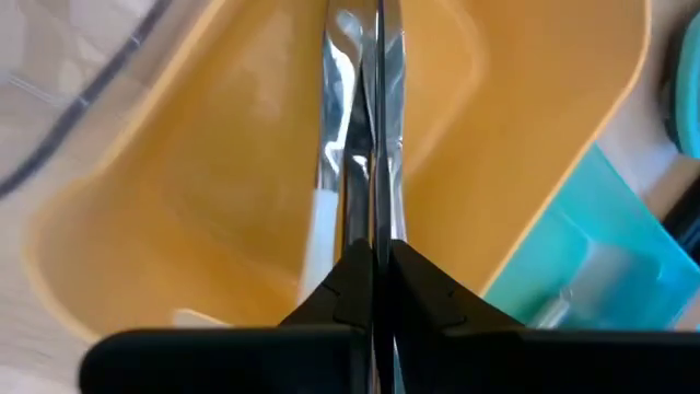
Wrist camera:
Say whether the spot at <294, 125> sits closer to the lens than the spot at <685, 264> does.
Options: No | Yes
Answer: Yes
how far away is the spot at <222, 143> from the camera in this shot
Options: 79 mm | 167 mm | 351 mm | 37 mm
Answer: 167 mm
Give me the range from the camera to the spot at <80, 213>.
Options: 154 mm | 235 mm | 101 mm
Answer: 154 mm
Guess how far the spot at <256, 132> is from the lens.
Options: 79 mm | 170 mm
Answer: 170 mm
Checking: how far is the spot at <685, 264> from the spot at <257, 90>?
Options: 184 mm | 298 mm
Answer: 298 mm
Find the distance between the spot at <186, 231> and the camera.
Options: 172 mm | 87 mm | 338 mm
Answer: 172 mm
Depth estimate for the spot at <257, 90>, please.
Options: 304 mm | 166 mm
Answer: 166 mm
